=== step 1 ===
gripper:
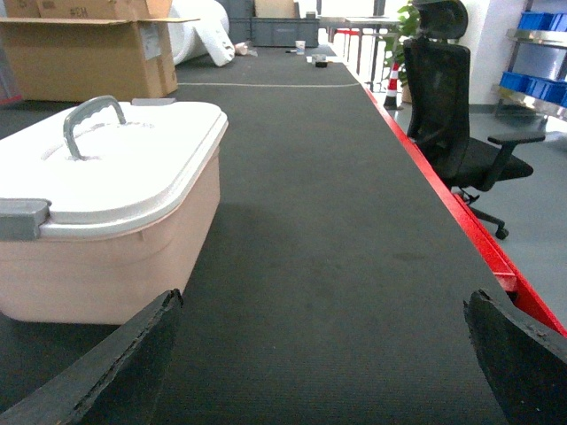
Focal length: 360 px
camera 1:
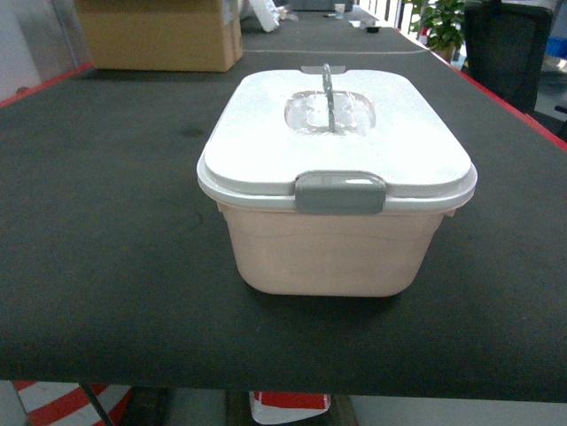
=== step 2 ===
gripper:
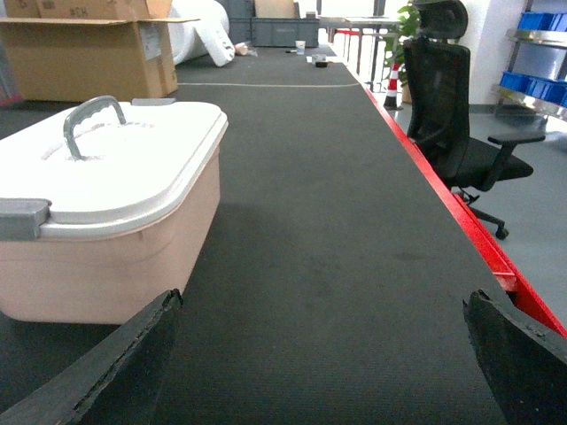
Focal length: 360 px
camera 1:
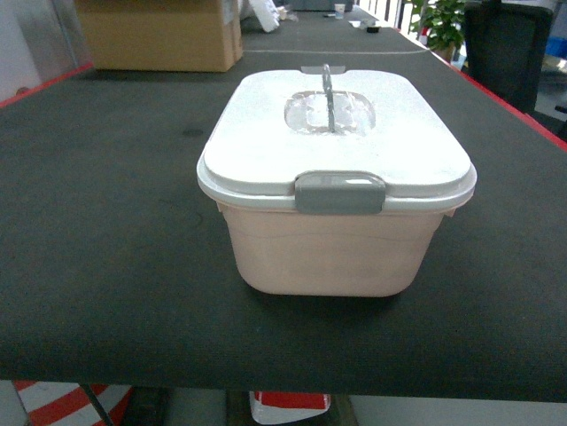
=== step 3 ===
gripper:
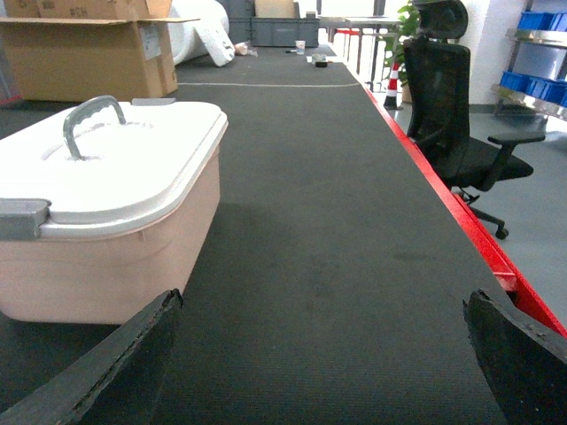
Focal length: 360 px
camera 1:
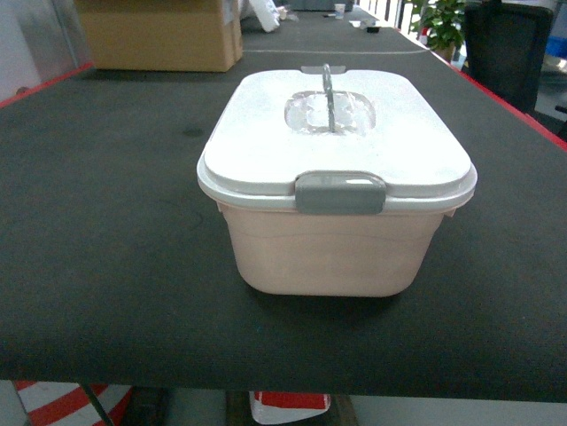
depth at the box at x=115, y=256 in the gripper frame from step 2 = 29.0 centimeters
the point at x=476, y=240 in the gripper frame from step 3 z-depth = 51.7 centimeters
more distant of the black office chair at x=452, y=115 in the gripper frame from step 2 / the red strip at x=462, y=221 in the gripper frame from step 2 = the black office chair
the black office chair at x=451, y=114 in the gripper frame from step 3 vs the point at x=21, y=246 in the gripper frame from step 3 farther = the black office chair at x=451, y=114 in the gripper frame from step 3
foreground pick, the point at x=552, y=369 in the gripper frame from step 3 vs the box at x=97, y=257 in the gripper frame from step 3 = the point at x=552, y=369 in the gripper frame from step 3
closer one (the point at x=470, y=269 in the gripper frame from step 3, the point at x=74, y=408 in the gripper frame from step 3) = the point at x=74, y=408 in the gripper frame from step 3
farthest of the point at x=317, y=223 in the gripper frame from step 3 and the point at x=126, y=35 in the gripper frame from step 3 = the point at x=126, y=35 in the gripper frame from step 3
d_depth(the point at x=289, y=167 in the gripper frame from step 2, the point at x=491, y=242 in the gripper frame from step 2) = 24.6 centimeters
